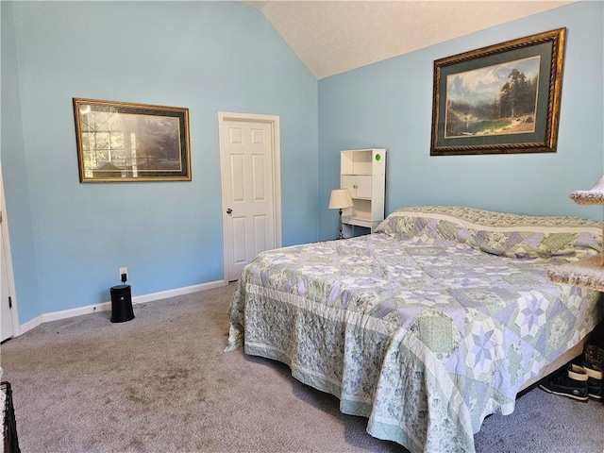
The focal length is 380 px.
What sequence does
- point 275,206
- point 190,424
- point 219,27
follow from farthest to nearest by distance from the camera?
point 275,206, point 219,27, point 190,424

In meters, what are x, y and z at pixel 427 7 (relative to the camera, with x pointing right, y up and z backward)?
(1.06, 1.84, -3.16)

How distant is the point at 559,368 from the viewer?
7.36 feet

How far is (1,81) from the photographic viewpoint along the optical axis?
9.45 ft

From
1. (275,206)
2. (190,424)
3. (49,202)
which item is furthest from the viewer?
(275,206)

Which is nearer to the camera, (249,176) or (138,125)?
(138,125)

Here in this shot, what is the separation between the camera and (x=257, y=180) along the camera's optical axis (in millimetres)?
4582

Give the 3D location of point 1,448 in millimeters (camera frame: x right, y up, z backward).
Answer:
(-797, -589, -1000)

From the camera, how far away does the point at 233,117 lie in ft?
13.8

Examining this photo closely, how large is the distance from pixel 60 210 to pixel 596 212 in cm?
421

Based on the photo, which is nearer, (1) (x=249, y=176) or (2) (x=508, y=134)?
(2) (x=508, y=134)

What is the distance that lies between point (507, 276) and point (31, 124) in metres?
3.71

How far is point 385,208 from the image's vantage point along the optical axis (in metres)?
4.14

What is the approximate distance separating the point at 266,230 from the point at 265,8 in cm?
252

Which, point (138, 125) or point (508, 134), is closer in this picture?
point (508, 134)

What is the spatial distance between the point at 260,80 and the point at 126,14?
1.47 metres

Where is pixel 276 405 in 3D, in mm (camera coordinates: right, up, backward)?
(-139, -995, -2098)

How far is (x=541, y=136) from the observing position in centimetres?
285

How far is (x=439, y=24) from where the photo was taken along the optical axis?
326 cm

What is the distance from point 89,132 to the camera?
3.37 meters

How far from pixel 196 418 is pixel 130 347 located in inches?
43.6

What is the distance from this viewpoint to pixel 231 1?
158 inches

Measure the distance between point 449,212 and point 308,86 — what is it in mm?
2533
